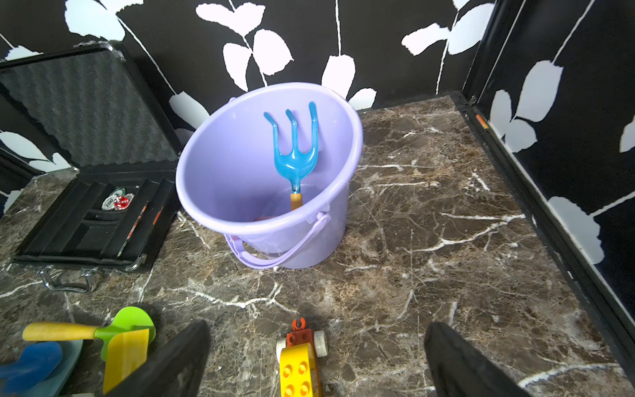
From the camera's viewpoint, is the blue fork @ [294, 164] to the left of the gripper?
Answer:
Yes.
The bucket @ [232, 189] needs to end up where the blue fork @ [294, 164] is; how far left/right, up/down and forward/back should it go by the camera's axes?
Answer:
Right 9.4 centimetres, up 3.3 centimetres, back 0.9 centimetres.
